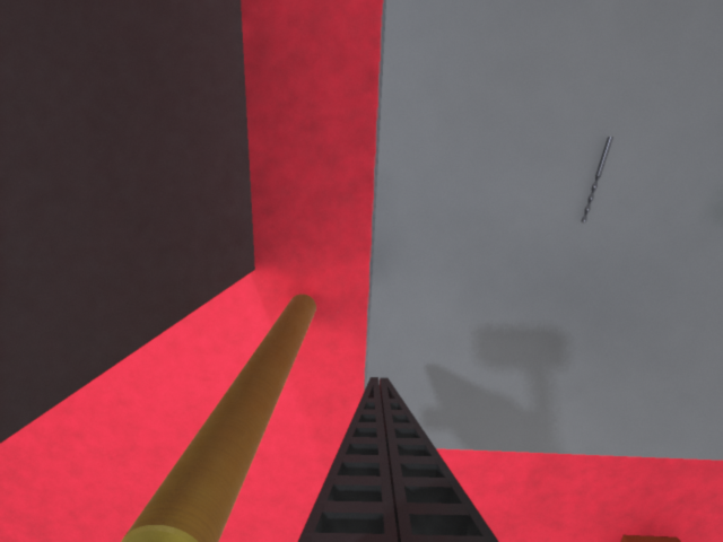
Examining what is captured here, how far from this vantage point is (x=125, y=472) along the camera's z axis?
1145mm

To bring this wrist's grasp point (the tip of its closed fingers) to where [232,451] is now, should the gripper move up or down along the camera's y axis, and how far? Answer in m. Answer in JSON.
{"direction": "down", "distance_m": 0.181}

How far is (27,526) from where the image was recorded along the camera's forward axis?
4.010 ft

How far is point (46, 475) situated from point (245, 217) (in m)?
1.361

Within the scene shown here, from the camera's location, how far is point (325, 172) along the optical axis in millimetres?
857

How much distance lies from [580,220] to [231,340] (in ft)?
3.361

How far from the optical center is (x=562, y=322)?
24.6cm

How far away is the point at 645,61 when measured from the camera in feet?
0.649

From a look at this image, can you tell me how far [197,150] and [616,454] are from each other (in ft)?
2.536

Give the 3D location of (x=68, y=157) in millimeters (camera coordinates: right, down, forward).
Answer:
(-334, -129, 333)

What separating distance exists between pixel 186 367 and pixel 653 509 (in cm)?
189.0

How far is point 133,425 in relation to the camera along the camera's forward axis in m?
1.089

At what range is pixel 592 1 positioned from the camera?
0.190m

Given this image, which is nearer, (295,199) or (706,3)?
(706,3)

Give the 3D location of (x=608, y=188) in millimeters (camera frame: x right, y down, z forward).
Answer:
(185, -62, 219)

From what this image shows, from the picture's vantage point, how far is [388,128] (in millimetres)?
210

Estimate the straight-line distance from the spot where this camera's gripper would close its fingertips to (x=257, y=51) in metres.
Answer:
0.950

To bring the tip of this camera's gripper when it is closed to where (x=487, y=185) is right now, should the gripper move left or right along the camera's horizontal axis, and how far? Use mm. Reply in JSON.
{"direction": "right", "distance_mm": 86}

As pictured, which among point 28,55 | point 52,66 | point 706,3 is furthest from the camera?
point 52,66

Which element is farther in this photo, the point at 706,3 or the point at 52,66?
the point at 52,66

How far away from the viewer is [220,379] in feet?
3.401

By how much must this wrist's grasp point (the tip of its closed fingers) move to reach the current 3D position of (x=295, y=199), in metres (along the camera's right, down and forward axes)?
(-0.207, -0.271, 0.733)

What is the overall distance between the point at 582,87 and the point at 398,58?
12.9 centimetres

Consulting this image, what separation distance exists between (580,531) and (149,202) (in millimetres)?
1858

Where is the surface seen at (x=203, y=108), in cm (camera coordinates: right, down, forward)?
(-32.6, -33.5, 60.4)

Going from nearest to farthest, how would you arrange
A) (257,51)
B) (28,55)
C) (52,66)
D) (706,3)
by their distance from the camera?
(706,3), (28,55), (52,66), (257,51)
